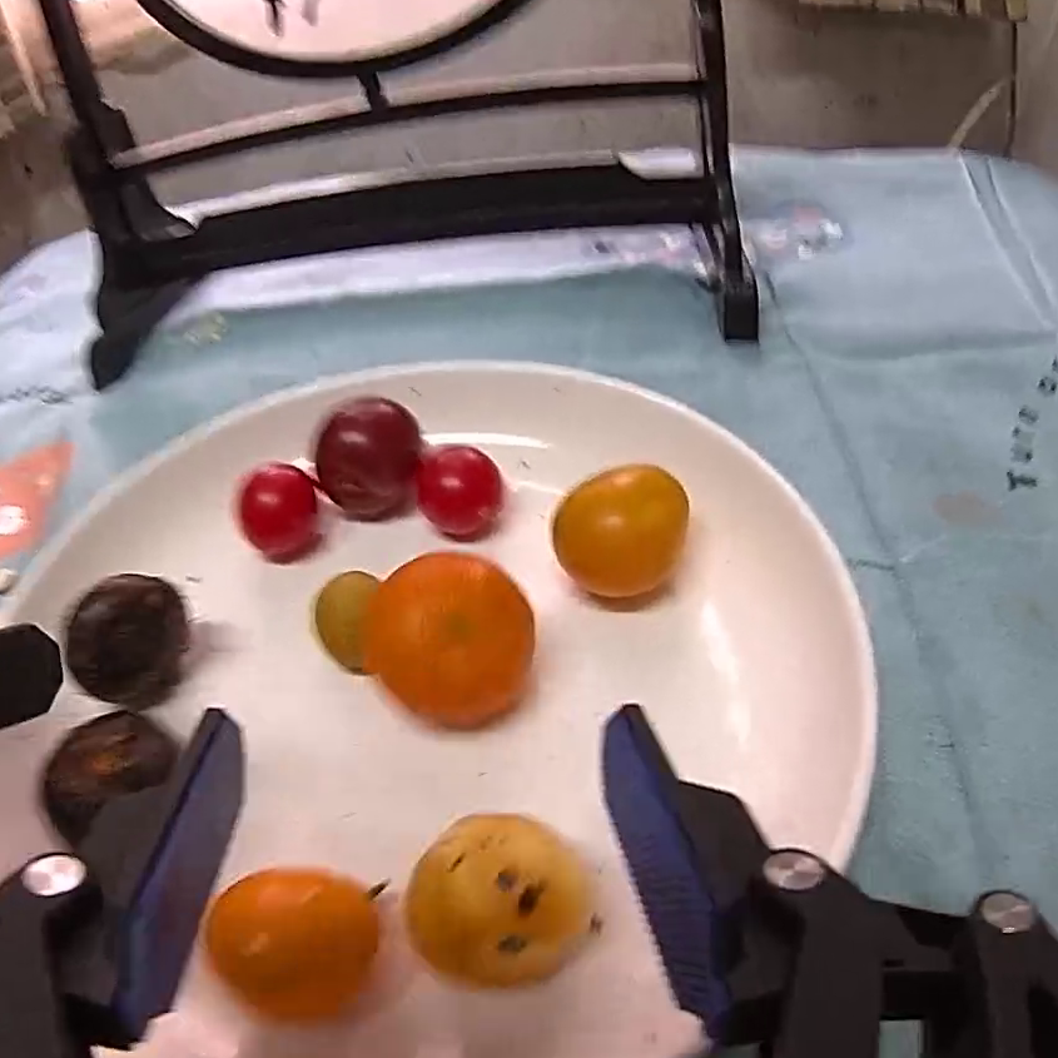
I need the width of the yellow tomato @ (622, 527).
About 1.5 inches
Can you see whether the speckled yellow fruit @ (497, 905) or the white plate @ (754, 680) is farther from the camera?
The white plate
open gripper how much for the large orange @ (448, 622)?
About 1.7 inches
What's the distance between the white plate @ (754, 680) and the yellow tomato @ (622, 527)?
About 2.2 inches
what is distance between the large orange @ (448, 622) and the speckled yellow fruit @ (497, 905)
About 3.1 inches
